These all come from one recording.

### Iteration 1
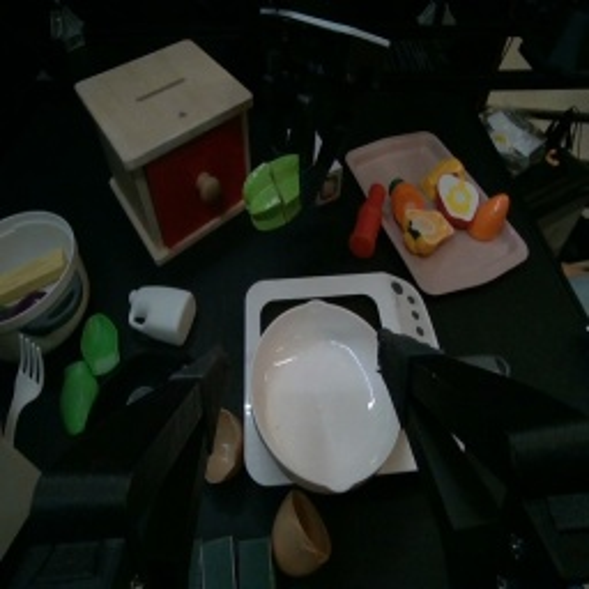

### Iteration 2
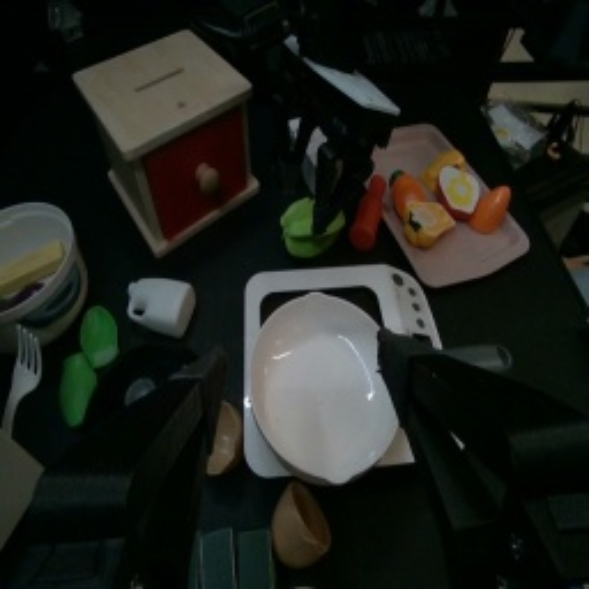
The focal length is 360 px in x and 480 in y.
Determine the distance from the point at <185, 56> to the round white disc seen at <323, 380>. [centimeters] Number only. 38.1
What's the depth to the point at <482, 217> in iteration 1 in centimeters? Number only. 49.3
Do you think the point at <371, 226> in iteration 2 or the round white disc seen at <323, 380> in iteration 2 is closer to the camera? round white disc seen at <323, 380> in iteration 2
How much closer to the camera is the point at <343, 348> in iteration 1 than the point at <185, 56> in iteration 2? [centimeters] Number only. 15.0
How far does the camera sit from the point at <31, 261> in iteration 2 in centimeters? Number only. 39.2
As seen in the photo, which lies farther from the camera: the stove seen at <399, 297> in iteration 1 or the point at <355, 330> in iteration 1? stove seen at <399, 297> in iteration 1
